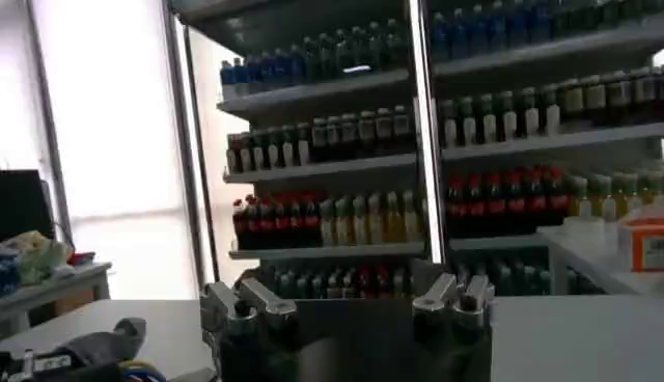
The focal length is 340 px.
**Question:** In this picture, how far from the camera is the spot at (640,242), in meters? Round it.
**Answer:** 0.68 m.

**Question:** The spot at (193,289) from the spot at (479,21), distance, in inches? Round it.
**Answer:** 95 in.

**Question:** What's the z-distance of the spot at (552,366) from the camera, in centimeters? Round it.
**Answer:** 42 cm.

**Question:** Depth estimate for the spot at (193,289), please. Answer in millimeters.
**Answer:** 2511 mm.

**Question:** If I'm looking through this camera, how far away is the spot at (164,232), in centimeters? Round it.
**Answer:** 253 cm.

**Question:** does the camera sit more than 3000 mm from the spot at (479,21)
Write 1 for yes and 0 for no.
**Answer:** 0

